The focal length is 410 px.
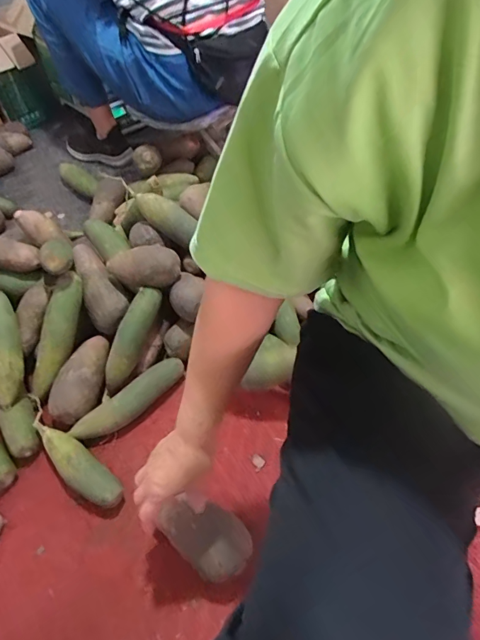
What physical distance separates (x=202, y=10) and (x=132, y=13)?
0.533ft

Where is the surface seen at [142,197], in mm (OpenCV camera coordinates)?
(-189, -239, 790)

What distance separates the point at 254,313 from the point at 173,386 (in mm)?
411

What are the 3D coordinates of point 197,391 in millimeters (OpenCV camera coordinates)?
(-44, 73, 413)

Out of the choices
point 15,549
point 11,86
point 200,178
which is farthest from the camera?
point 11,86

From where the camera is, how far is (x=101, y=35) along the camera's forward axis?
0.929 meters

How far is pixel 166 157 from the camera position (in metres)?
1.127

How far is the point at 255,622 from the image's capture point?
214 mm

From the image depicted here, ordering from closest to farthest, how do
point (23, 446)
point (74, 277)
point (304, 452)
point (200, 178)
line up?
point (304, 452) < point (23, 446) < point (74, 277) < point (200, 178)

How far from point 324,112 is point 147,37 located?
0.896 m

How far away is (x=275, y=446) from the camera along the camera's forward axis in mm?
670

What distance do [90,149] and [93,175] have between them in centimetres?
16.8

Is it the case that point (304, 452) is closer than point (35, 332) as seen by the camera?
Yes

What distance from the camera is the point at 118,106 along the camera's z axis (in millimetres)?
1356

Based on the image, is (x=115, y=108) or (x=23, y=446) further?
(x=115, y=108)

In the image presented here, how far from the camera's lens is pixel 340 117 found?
0.184 m

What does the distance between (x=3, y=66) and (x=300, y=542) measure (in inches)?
60.62

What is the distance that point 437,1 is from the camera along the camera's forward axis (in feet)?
0.494

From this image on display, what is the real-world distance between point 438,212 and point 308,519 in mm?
189

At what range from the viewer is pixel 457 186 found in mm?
191

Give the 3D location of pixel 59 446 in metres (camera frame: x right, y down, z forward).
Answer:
(-0.286, 0.201, 0.645)

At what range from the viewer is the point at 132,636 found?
534 mm

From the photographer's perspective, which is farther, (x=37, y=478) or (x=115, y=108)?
(x=115, y=108)
